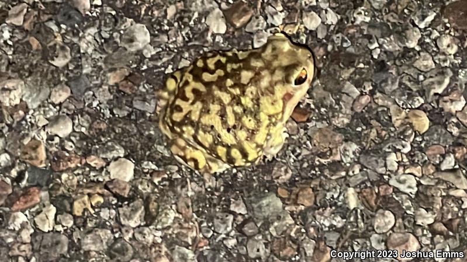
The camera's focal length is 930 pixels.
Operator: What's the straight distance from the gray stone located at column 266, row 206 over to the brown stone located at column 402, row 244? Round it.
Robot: approximately 0.06 metres
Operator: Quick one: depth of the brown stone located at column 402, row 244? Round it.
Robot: approximately 0.37 metres
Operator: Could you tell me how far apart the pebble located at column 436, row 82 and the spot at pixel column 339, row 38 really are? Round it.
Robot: approximately 0.04 metres
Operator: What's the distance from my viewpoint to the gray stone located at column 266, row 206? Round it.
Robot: approximately 0.37 metres
